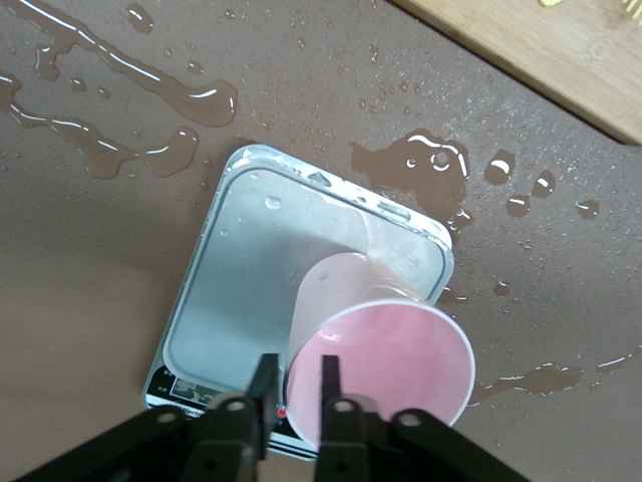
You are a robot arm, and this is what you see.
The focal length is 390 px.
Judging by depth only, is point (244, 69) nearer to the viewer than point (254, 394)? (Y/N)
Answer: N
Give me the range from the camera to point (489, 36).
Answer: 212 millimetres
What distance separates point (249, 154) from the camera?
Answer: 213 millimetres
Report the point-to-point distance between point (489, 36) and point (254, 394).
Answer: 217 millimetres
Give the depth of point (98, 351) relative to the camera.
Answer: 275 millimetres
